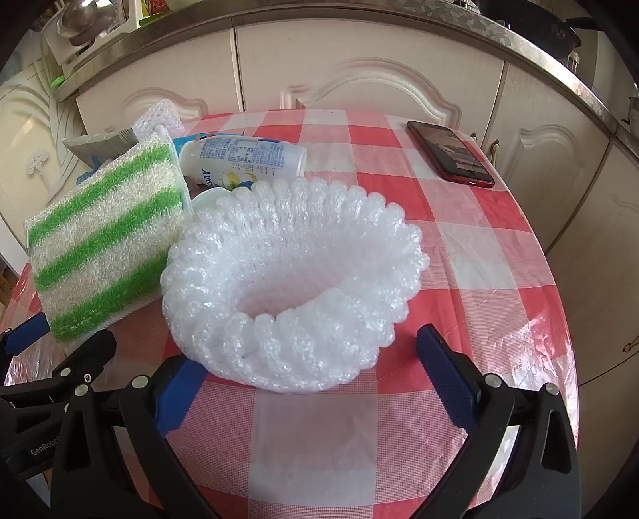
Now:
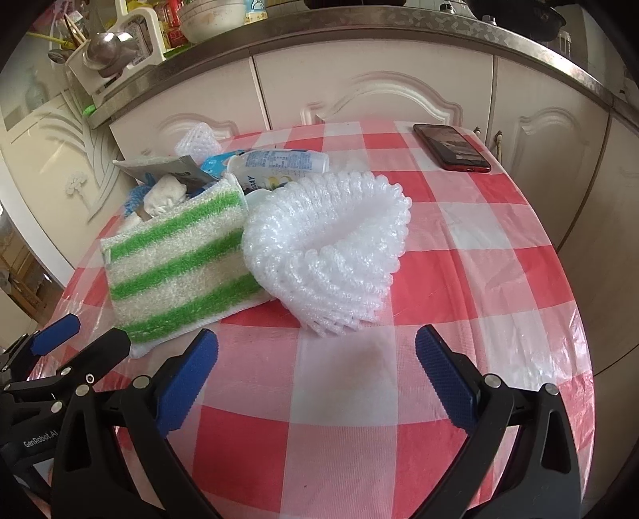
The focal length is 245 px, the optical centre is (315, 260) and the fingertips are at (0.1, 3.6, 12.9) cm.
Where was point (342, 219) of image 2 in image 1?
[320, 253]
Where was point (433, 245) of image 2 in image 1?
[432, 282]
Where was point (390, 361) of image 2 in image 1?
[370, 437]
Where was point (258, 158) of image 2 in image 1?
[217, 147]
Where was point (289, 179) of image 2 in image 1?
[254, 178]
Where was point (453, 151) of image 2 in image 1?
[453, 159]
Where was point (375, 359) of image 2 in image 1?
[351, 436]
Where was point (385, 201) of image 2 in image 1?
[382, 242]
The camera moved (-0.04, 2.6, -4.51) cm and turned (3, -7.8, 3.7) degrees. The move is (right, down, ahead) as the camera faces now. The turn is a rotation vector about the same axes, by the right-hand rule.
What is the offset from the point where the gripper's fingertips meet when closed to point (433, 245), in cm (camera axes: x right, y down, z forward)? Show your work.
Match in image 1: (432, 282)
Lens distortion: small
Without the rotation = (432, 282) rotated by (-3, 7.8, -3.7) degrees = (479, 288)
Parallax in x = 479 − 433 = 46 px
Pixels from centre = 479 − 315 = 164 px
Depth = (focal length × move right − pixels from centre × move ahead) / parallax = (245 × (-0.04) − 164 × (-4.51)) / 46 = (-9.8 − (-739.64)) / 46 = 729.84 / 46 = 15.9 cm
Right of the camera ≈ 8.3 cm
Down from the camera ≈ -1.0 cm
From the fingertips = (right, down, depth) − fingertips = (8.3, -1.0, 15.9) − (0.1, 3.6, 12.9) = (8.2, -4.6, 3.0) cm
Between the fingers? no
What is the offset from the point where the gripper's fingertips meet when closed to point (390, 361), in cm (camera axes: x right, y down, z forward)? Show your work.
Match in image 1: (370, 437)
Lens distortion: too large to triangulate
Depth ≈ 12.3 cm
Right of the camera ≈ 4.1 cm
Down from the camera ≈ 5.6 cm
From the fingertips = (right, down, depth) − fingertips = (4.1, 5.6, 12.3) − (0.1, 3.6, 12.9) = (4.0, 2.0, -0.6) cm
Between the fingers? maybe
